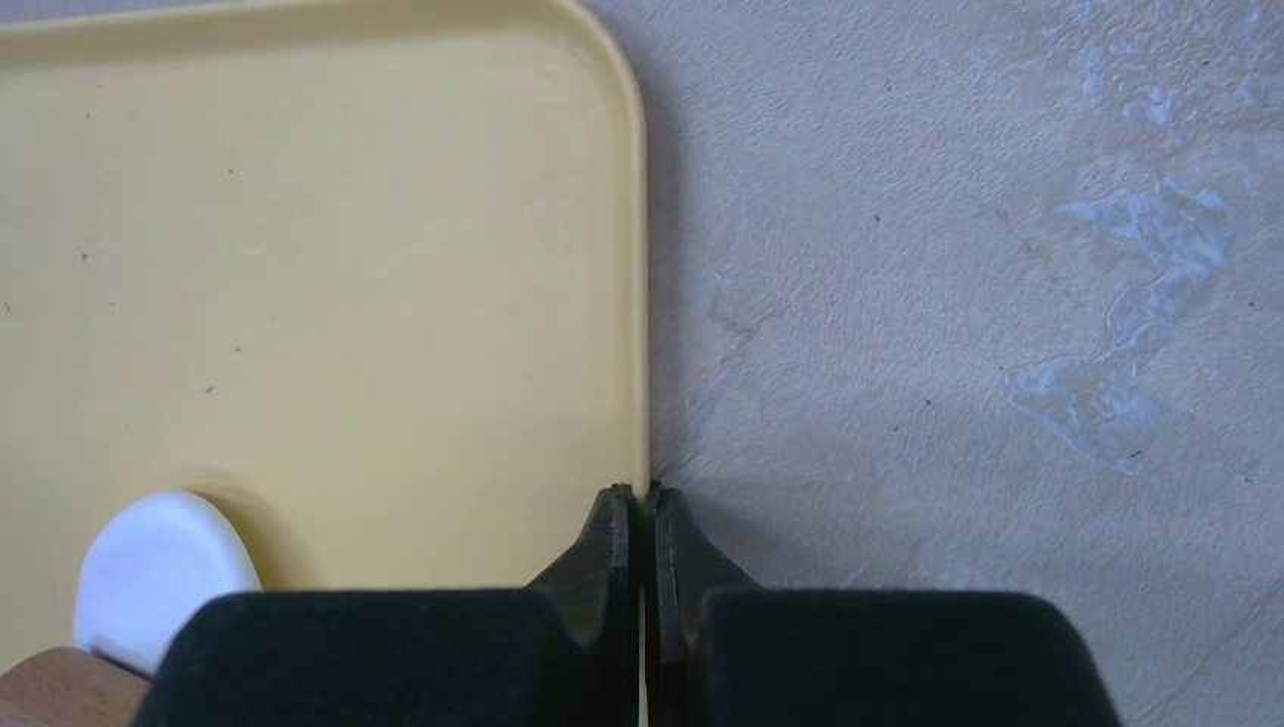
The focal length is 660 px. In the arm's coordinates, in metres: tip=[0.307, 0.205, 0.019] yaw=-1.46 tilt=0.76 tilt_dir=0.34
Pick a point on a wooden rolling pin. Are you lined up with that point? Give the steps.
Wooden rolling pin: at (64, 689)
Spot straight below the gripper: (650, 483)
Gap right in the picture ≈ -0.138 m
Gap up in the picture ≈ -0.051 m
Picture right, in the arm's axes = (cos(yaw), sin(yaw)) = (cos(-1.46), sin(-1.46)) = (0.111, -0.994)
Picture up, in the arm's axes = (-sin(yaw), cos(yaw)) = (0.994, 0.111)
Move = gap right · picture right + gap up · picture up = -0.138 · (0.111, -0.994) + (-0.051) · (0.994, 0.111) = (-0.066, 0.132) m
Target = tip + move = (0.307, 0.205) + (-0.066, 0.132) = (0.241, 0.337) m
Distance to move = √((-0.066)² + 0.132²) = 0.148 m
Lined up (within 0.02 m)? 0.148 ≥ 0.02, so no
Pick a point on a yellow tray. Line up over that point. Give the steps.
Yellow tray: at (323, 243)
Spot straight below the gripper: (650, 483)
Gap right in the picture ≈ -0.080 m
Gap up in the picture ≈ 0.057 m
Picture right, in the arm's axes = (cos(yaw), sin(yaw)) = (cos(-1.46), sin(-1.46)) = (0.111, -0.994)
Picture up, in the arm's axes = (-sin(yaw), cos(yaw)) = (0.994, 0.111)
Move = gap right · picture right + gap up · picture up = -0.080 · (0.111, -0.994) + 0.057 · (0.994, 0.111) = (0.048, 0.086) m
Target = tip + move = (0.307, 0.205) + (0.048, 0.086) = (0.355, 0.291) m
Distance to move = √(0.048² + 0.086²) = 0.098 m
Lined up before moving (within 0.02 m)? 0.098 ≥ 0.02, so no
